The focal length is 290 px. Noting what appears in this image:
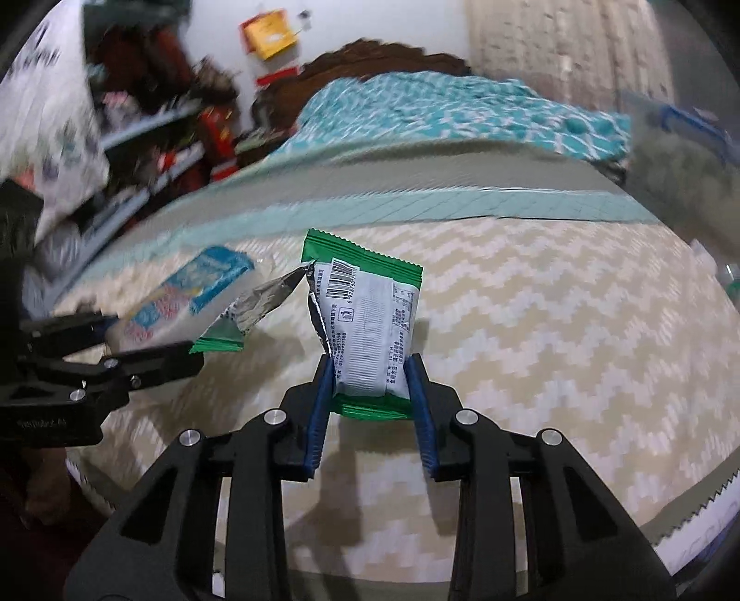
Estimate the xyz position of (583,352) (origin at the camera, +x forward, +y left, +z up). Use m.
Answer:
(0.133, -0.128, -0.033)

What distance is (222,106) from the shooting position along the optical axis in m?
1.680

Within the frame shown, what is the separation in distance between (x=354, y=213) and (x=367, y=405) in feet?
0.815

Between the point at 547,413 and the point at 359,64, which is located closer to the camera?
the point at 547,413

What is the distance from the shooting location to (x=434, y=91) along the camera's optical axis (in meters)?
1.568

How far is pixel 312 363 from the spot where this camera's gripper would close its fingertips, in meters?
0.051

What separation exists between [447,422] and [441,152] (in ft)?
1.678

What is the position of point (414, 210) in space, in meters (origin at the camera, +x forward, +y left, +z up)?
(0.296, -0.049, 0.094)

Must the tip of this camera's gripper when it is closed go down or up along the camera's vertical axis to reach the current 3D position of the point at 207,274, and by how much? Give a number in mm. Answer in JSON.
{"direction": "up", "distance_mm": 49}

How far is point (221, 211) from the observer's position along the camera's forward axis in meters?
0.429

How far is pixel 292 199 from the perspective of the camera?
392 millimetres

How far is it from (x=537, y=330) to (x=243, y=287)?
6.72 inches

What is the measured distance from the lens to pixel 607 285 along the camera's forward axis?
0.165 m

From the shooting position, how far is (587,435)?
9.9 cm

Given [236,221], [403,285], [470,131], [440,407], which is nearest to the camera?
[440,407]

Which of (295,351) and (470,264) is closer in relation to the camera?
(295,351)

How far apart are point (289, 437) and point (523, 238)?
0.242 meters

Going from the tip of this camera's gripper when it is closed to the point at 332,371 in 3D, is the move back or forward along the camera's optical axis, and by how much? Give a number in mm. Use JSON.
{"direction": "back", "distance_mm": 25}

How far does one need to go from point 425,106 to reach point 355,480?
160.1cm

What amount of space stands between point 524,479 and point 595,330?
13.3 centimetres

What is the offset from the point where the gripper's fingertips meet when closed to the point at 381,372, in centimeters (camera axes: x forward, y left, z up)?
(-2.1, -0.4, 0.7)

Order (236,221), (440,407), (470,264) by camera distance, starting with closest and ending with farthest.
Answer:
(440,407) < (470,264) < (236,221)

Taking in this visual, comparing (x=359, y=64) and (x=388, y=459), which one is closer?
(x=388, y=459)

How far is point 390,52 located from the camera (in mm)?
1641

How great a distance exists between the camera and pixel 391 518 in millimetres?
96

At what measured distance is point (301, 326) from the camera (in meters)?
0.191

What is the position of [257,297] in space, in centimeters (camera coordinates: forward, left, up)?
(12.4, 5.1, 0.0)
